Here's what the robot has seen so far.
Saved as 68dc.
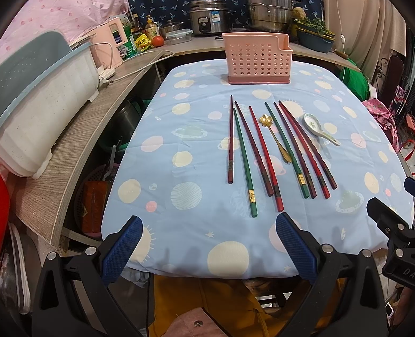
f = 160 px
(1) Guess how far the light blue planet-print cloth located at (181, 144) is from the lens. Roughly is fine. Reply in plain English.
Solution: Roughly 30 cm from the viewpoint.
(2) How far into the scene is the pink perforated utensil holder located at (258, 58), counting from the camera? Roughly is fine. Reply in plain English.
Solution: Looks like 34 cm.
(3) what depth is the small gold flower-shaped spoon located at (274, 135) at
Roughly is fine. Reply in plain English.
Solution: Its depth is about 29 cm.
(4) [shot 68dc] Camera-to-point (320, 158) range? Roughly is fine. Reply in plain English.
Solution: About 24 cm from the camera.
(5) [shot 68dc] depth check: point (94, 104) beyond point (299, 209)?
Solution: yep
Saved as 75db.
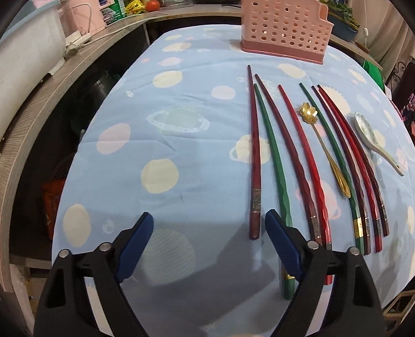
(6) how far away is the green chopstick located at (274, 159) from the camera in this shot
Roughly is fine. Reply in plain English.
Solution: Estimated at 14 cm.
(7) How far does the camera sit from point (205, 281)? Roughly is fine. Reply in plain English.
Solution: Around 10 cm.
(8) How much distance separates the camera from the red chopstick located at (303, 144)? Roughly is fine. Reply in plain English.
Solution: I'd estimate 15 cm.
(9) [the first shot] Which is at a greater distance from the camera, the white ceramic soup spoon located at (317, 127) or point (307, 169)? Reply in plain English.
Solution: The farther one is the white ceramic soup spoon located at (317, 127).
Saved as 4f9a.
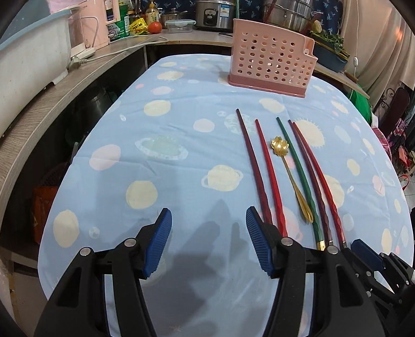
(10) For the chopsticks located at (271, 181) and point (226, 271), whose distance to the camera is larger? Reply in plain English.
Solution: The chopsticks located at (271, 181) is deeper.
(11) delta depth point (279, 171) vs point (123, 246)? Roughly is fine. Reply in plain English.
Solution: Close to 12 cm.
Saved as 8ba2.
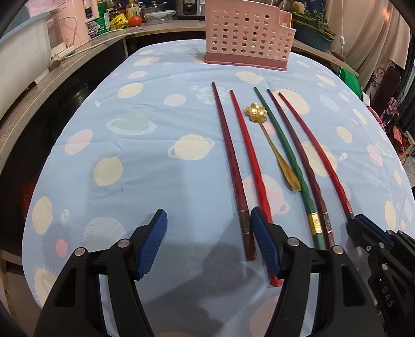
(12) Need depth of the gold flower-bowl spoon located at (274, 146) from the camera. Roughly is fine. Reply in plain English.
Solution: Roughly 16 cm from the viewpoint.
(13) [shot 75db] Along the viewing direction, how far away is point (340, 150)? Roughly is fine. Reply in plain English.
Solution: 14 cm or so.
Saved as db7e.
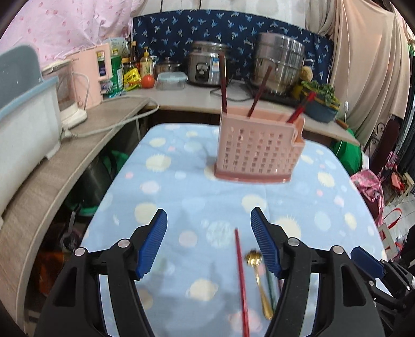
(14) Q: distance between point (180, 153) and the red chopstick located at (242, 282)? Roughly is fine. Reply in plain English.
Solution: It's about 32 cm.
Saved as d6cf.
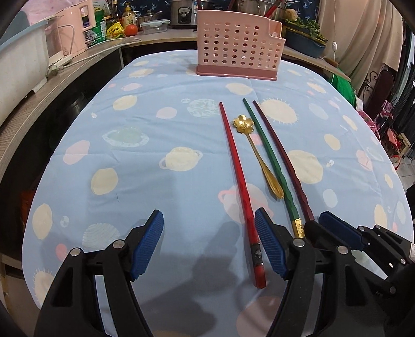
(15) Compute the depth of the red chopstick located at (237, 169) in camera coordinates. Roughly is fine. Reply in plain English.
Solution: 17 cm, roughly.
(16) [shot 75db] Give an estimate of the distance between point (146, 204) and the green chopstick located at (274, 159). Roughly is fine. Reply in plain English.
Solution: I get 12 cm.
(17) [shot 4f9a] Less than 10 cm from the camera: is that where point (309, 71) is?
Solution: nope
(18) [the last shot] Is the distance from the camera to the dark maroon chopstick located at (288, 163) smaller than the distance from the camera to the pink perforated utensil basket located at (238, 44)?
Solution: yep
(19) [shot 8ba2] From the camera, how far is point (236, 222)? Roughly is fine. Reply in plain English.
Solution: The depth is 12 cm.
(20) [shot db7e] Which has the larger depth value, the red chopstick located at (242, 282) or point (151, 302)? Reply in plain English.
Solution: Farther: the red chopstick located at (242, 282)
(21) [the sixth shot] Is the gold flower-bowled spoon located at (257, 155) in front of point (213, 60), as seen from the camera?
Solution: yep
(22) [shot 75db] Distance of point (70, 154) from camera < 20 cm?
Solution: nope
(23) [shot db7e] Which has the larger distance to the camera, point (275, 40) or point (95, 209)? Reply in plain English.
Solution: Point (275, 40), by depth.
